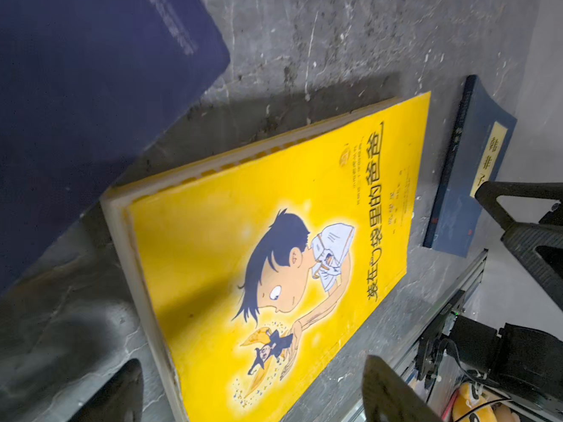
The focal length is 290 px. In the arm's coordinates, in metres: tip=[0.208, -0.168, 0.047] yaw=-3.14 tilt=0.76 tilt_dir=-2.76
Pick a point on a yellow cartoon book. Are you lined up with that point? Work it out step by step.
Yellow cartoon book: pixel (261, 239)
Spot straight below the gripper: (212, 344)
Offset right in the picture ~ 0.024 m
Offset up in the picture ~ 0.036 m
Picture right, in the arm's axes = (cos(yaw), sin(yaw)) = (cos(-3.14), sin(-3.14)) = (-1.000, -0.002)
Picture up, in the arm's axes = (-sin(yaw), cos(yaw)) = (0.002, -1.000)
Move = offset right * picture right + offset up * picture up = 0.024 * (-1.000, -0.002) + 0.036 * (0.002, -1.000) = (-0.024, -0.036) m
Target = tip + move = (0.208, -0.168) + (-0.024, -0.036) = (0.184, -0.204) m
Distance to move = sqrt((-0.024)**2 + (-0.036)**2) = 0.043 m
Lined up (within 0.02 m)? 0.043 >= 0.02, so no
